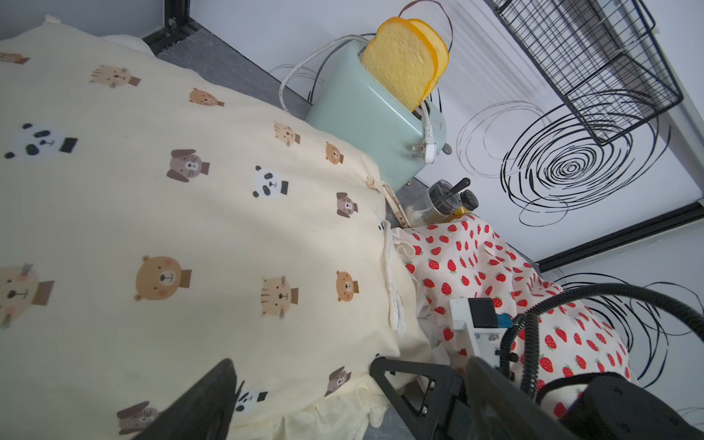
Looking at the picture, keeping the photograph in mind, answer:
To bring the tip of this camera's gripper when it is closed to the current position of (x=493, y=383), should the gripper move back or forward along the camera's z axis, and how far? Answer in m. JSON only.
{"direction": "back", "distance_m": 0.020}

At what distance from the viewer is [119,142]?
16.8 centimetres

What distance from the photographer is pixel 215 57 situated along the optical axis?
0.435 meters

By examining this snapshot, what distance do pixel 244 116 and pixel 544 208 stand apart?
810 millimetres

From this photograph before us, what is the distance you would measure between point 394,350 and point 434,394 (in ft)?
0.171

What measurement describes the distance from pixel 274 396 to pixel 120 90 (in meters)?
0.245

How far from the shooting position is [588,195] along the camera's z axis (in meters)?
0.654

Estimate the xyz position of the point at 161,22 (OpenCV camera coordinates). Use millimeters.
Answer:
(-340, -339, 444)

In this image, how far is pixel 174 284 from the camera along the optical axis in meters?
0.152

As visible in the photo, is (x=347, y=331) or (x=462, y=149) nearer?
(x=347, y=331)

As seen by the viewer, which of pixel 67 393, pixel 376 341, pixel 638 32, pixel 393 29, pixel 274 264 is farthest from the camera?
pixel 638 32

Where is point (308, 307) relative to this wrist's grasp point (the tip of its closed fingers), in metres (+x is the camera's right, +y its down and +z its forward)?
(-0.034, 0.015, 0.108)

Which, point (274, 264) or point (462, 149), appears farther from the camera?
point (462, 149)

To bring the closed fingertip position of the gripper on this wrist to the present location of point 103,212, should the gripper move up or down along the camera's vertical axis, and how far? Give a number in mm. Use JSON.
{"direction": "up", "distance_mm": 56}

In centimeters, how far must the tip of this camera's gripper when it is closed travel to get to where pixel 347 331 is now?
13.2

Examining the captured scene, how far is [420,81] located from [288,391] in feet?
1.248

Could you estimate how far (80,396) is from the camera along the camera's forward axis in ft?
0.391

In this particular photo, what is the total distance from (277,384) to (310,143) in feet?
0.741

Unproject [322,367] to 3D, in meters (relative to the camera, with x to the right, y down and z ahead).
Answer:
(-0.023, 0.113, 0.203)

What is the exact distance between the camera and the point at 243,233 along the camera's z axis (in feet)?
0.625

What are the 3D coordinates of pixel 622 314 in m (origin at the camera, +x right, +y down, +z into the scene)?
(0.732, 0.231, 0.658)

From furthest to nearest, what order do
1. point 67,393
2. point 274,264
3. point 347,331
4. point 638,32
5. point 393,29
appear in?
point 638,32
point 393,29
point 347,331
point 274,264
point 67,393

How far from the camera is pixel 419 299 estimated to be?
0.386m

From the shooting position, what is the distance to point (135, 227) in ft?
0.497

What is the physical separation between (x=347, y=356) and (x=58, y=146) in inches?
9.70

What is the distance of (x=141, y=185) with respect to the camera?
0.535ft

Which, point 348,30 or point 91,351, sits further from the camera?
point 348,30
